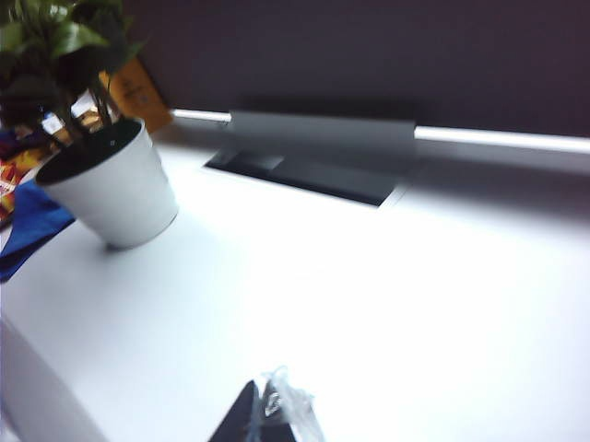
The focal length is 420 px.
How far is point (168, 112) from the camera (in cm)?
95.8
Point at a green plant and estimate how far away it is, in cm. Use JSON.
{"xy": [58, 43], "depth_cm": 43.5}
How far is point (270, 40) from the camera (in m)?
0.613
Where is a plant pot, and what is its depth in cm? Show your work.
Location: (115, 188)
Endpoints: (86, 145), (137, 245)
Apparent size = √((137 - 86)² + (245 - 145)²) = 112 px
Physical size ≈ 15.5 cm
Depth = focal length × physical size / apparent size = 420 × 15.5 / 112 = 58.1 cm
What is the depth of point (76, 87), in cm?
47.8
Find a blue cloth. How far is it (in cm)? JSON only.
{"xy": [40, 218], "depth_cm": 78.2}
